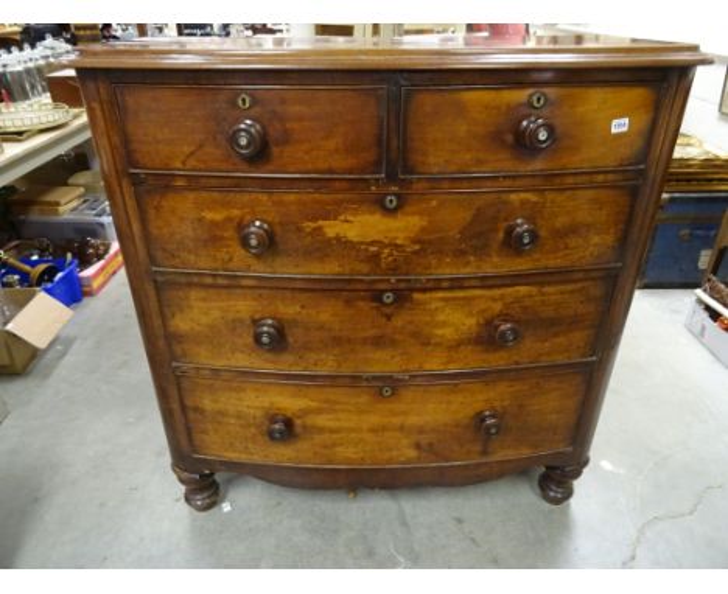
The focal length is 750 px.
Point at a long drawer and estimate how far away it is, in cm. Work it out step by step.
Pixel: (383, 229)
Edges: (150, 234), (621, 229)
Apparent size = √((621 - 150)² + (234 - 229)²) = 471 px
Physical size ≈ 85.9 cm
Distance from the camera = focal length · physical size / apparent size = 750 · 85.9 / 471 = 136.8 cm
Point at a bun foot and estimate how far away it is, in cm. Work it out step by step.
Pixel: (559, 482)
Edges: (542, 496), (588, 461)
Apparent size = √((588 - 542)² + (496 - 461)²) = 58 px
Physical size ≈ 14.2 cm
Distance from the camera = focal length · physical size / apparent size = 750 · 14.2 / 58 = 183.6 cm
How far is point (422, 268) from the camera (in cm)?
139.1
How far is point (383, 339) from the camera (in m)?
1.48
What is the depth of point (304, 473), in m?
1.69
